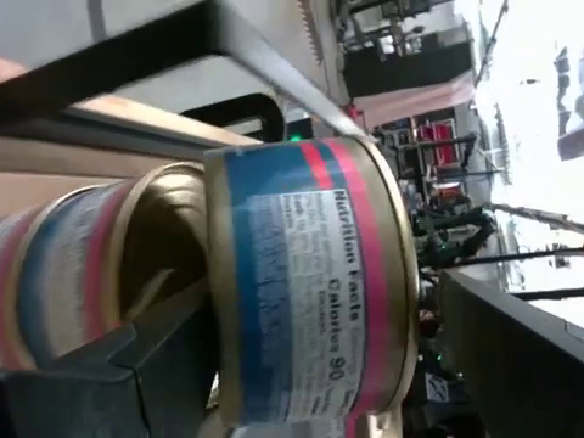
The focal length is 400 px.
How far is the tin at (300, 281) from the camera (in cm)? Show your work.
Real span ≈ 4.7 cm
Edge pixels: (212, 289), (416, 271)
Span in the image = √((416 − 212)² + (289 − 271)²) = 205 px
Distance = focal length × real span / span in the image = 400 × 4.7 / 205 = 9.2 cm
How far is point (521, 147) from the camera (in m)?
4.819
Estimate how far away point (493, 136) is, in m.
4.887
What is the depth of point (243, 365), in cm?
8.9
